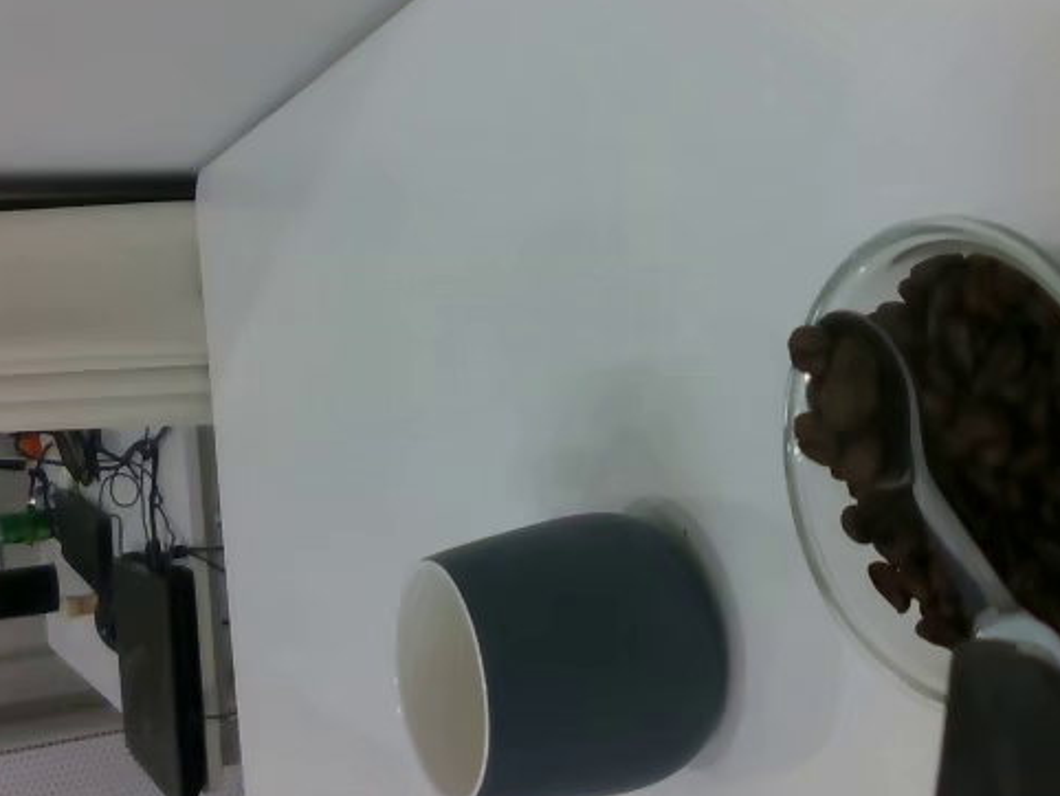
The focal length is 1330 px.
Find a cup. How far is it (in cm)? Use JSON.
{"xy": [559, 645], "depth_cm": 40.4}
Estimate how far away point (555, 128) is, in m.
0.511
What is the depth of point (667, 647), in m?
0.420
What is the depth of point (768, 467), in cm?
40.9
